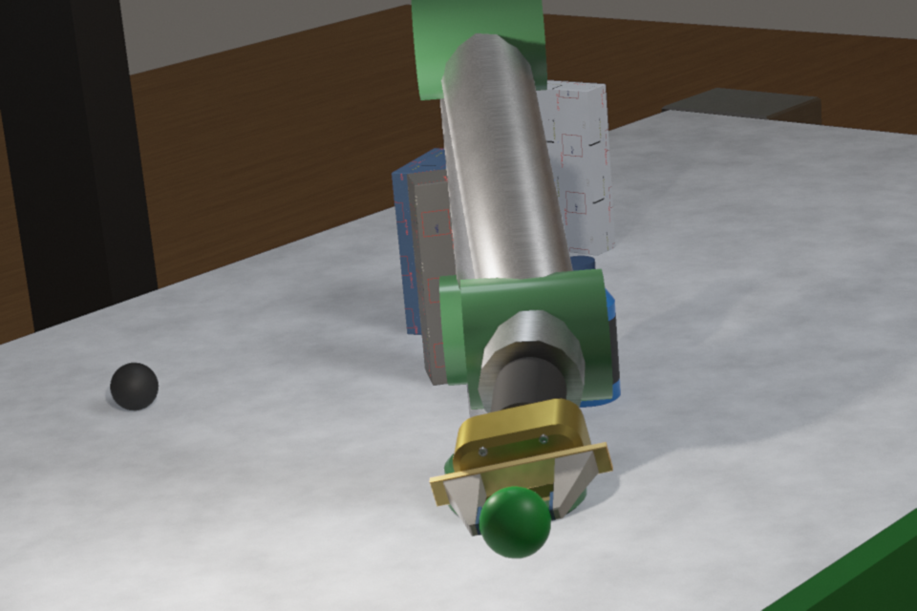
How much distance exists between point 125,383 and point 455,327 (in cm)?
43.4

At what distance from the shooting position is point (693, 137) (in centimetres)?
263.4

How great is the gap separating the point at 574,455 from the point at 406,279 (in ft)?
2.806

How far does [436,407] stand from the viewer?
5.817 feet

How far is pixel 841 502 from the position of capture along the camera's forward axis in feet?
4.956

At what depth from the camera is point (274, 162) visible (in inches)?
227.72

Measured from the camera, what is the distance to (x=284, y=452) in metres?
1.702

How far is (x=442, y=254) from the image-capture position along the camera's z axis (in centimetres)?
179.1

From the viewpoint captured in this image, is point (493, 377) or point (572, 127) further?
point (572, 127)

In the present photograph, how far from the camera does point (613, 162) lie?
8.348 feet

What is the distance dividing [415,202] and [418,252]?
0.047m

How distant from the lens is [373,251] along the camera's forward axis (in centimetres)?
225.4

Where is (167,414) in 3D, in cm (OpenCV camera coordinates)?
(-25.5, 9.6, 181.1)

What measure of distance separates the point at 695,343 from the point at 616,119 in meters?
4.111

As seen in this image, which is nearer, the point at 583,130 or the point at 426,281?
the point at 426,281

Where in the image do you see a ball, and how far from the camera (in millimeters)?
(515,522), 1053 millimeters

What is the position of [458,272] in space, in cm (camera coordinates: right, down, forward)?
(0.0, -2.4, 149.2)
